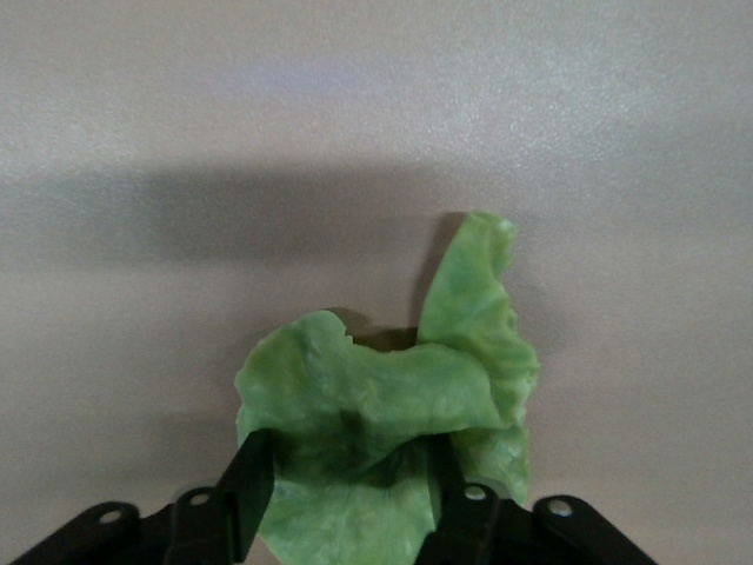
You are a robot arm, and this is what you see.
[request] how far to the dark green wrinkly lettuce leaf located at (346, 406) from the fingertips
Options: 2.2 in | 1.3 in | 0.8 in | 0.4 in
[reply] 1.3 in
